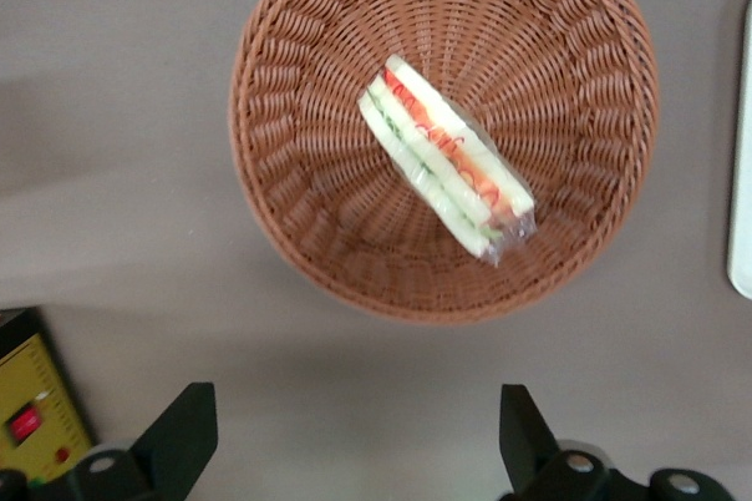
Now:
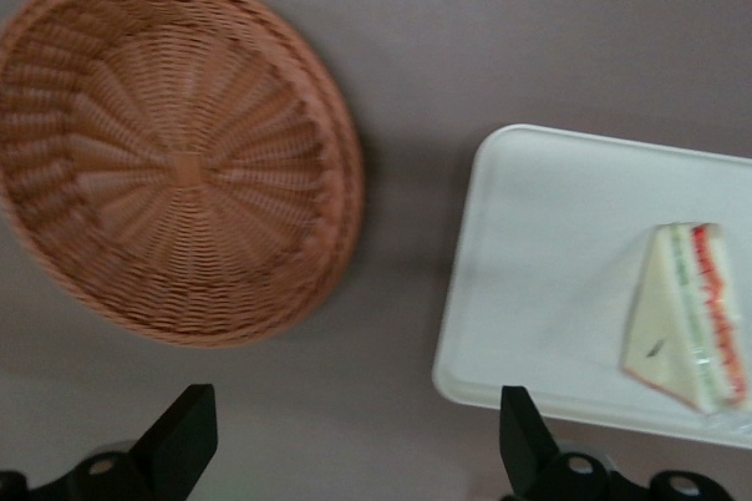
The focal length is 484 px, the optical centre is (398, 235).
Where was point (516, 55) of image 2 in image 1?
out of view
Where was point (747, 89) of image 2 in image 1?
out of view
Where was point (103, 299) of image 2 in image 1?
[380, 298]
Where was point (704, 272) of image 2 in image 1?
out of view
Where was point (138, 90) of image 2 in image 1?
[364, 65]
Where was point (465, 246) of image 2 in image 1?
[742, 124]
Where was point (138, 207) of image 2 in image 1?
[382, 194]
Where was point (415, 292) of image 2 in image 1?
[689, 194]
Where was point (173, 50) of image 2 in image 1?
[396, 8]
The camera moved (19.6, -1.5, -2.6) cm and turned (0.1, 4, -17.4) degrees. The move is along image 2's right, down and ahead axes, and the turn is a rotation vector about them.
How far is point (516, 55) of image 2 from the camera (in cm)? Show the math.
Match in image 1: out of view, so can't triangulate
Depth by eye ~ 36.3 cm
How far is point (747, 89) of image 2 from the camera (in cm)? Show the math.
Match in image 1: out of view, so can't triangulate
Depth by eye ~ 35.9 cm
